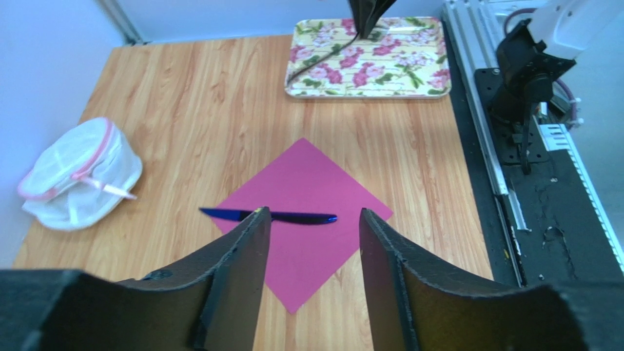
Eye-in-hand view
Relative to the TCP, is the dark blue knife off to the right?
Yep

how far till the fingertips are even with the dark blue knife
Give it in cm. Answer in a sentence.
The along-axis distance from the fingertips to the dark blue knife works out to 17.4 cm.

